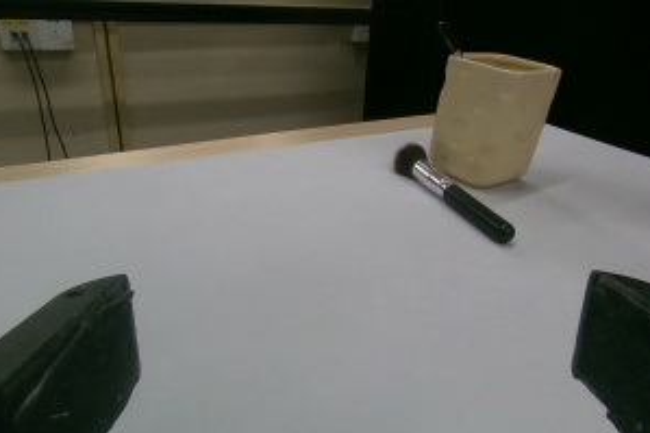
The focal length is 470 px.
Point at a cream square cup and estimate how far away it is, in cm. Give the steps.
Position in the image: (494, 118)
Edge pixels: (438, 109), (542, 132)
Size in pixels = √((542 - 438)² + (132 - 109)²) = 107 px
True size ≈ 9.9 cm
Depth = focal length · true size / size in pixels = 470 · 9.9 / 107 = 43.5 cm
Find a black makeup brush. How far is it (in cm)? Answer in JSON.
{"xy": [455, 194], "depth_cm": 40.5}
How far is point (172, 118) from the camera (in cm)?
157.1
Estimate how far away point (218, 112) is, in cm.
164.8
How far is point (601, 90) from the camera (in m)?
0.947
